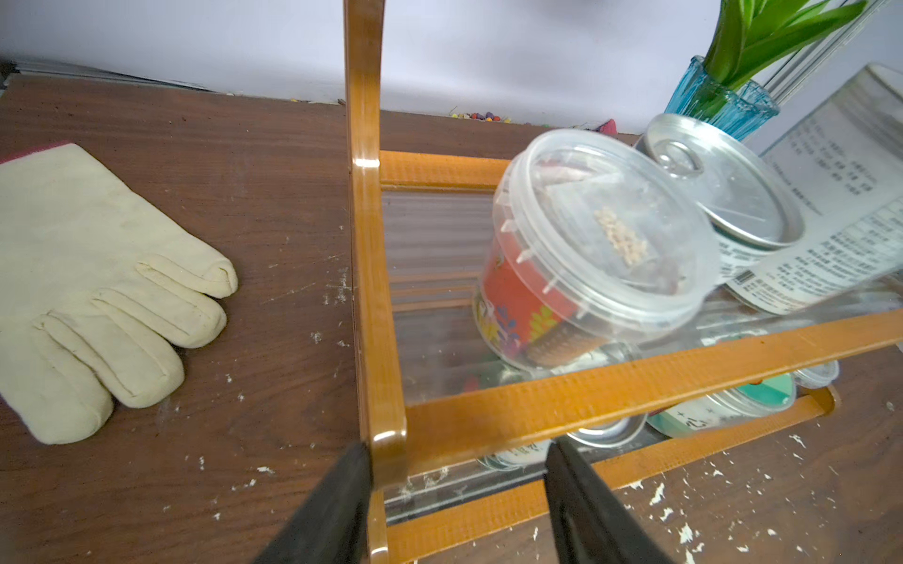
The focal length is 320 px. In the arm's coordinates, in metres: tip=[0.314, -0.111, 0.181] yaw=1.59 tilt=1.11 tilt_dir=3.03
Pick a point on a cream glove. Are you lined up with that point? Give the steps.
Cream glove: at (97, 293)
Where the gripper would land if lowered straight down: (446, 463)
Gap right in the image ≈ -0.230 m
Gap up in the image ≈ 0.114 m
Image right, in the arm's axes = (cos(yaw), sin(yaw)) = (cos(1.59), sin(1.59)) = (-0.019, 1.000)
Image up, in the arm's axes = (-sin(yaw), cos(yaw)) = (-1.000, -0.019)
Move = gap right · image right + gap up · image up = -0.230 · (-0.019, 1.000) + 0.114 · (-1.000, -0.019) = (-0.110, -0.232) m
Target = tip + move = (0.314, -0.111) + (-0.110, -0.232) = (0.204, -0.343) m
Length of the move = √((-0.110)² + (-0.232)²) = 0.257 m
Lined up (within 0.02 m)? 0.257 ≥ 0.02, so no
